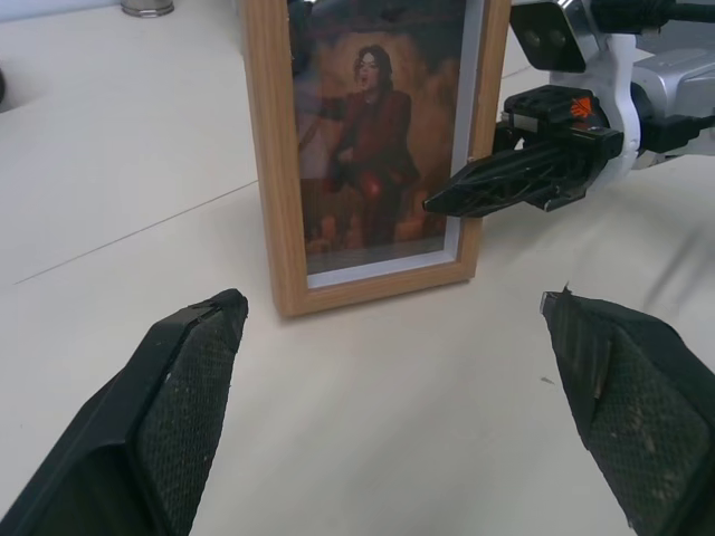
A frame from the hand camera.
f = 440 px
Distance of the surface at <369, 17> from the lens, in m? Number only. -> 0.179
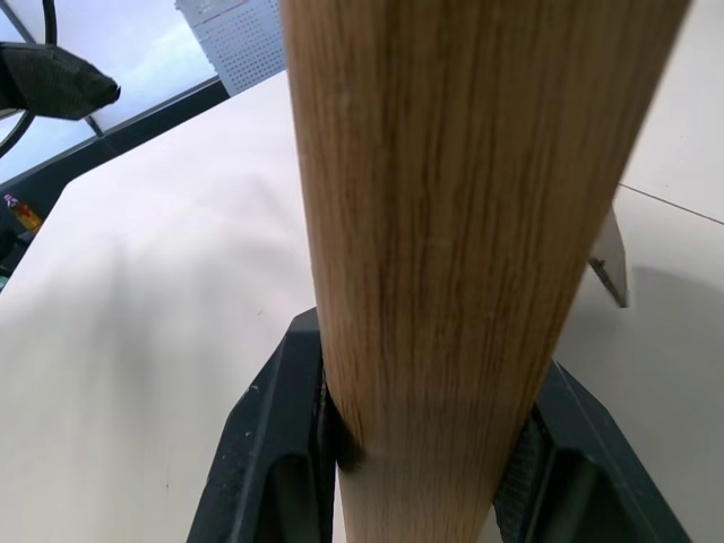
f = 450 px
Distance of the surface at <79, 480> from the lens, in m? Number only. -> 0.190
